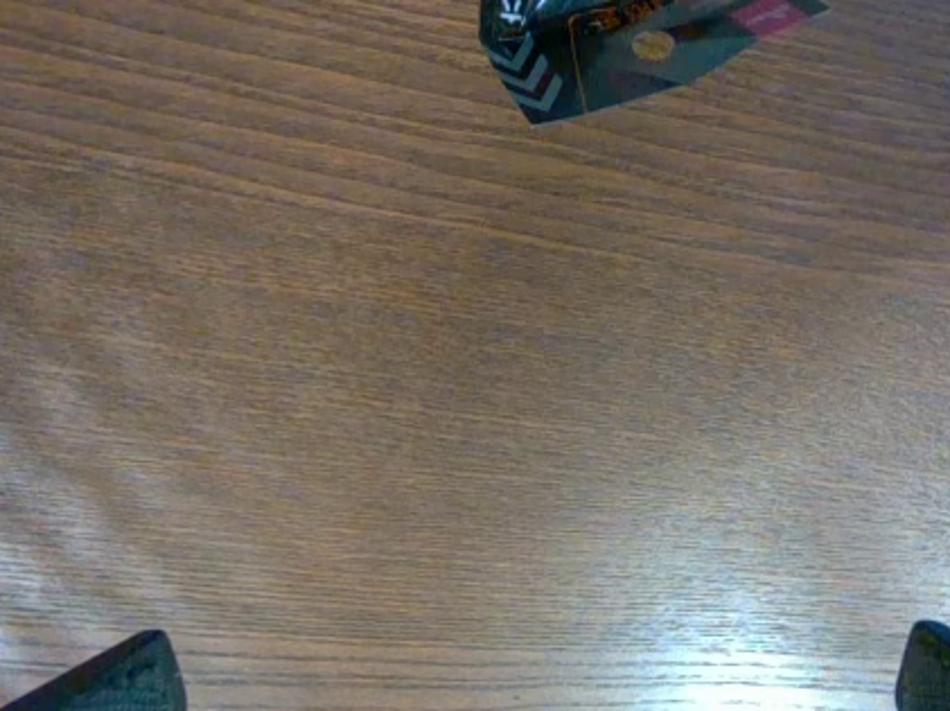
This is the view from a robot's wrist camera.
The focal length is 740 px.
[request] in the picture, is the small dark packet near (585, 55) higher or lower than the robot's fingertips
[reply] Higher.
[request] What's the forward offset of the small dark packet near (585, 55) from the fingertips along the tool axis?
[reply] 12.0cm.
